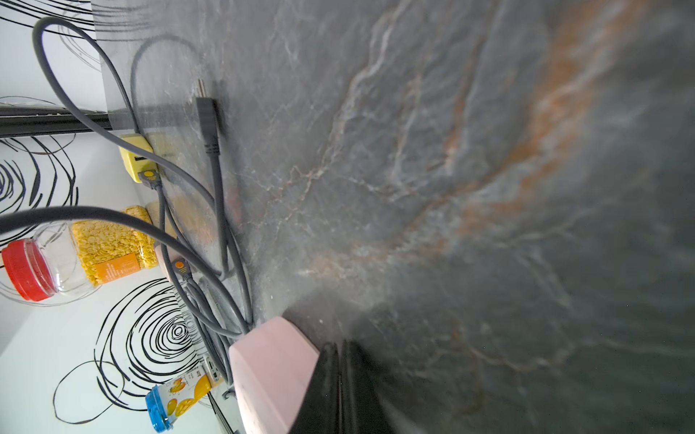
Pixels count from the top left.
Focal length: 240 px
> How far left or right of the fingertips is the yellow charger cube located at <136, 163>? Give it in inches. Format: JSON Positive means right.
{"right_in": -9.2}
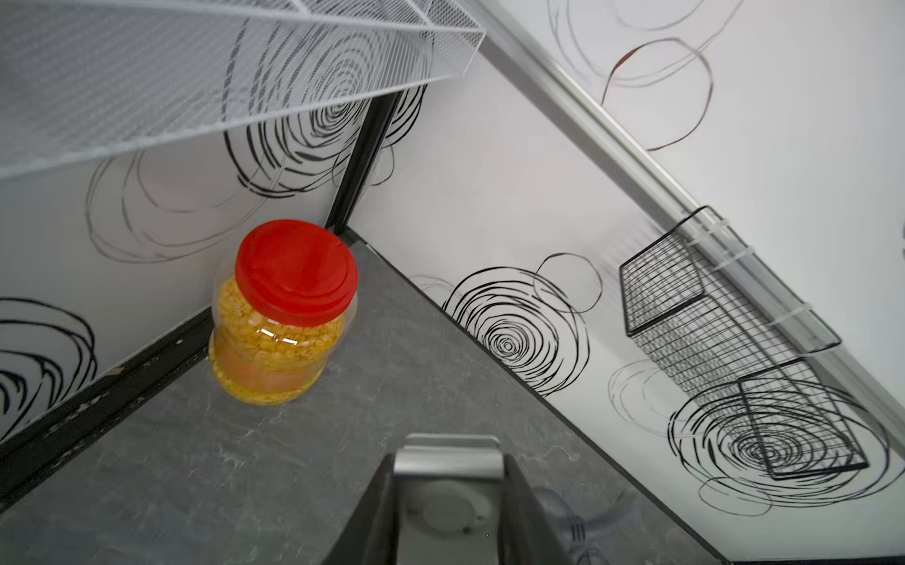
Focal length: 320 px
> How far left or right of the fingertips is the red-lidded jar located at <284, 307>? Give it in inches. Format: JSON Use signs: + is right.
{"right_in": -5.7}
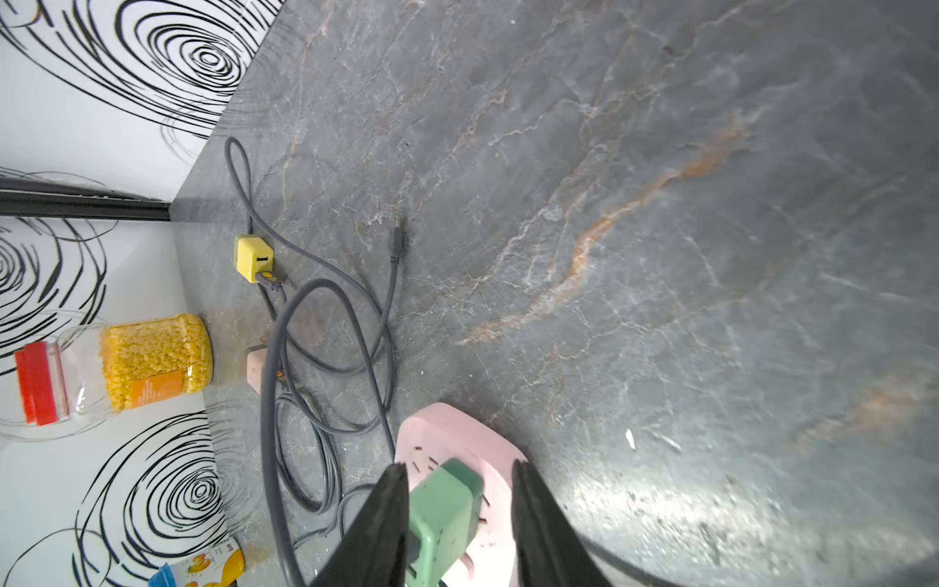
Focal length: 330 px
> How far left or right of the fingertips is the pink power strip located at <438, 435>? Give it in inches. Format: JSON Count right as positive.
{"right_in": -0.6}
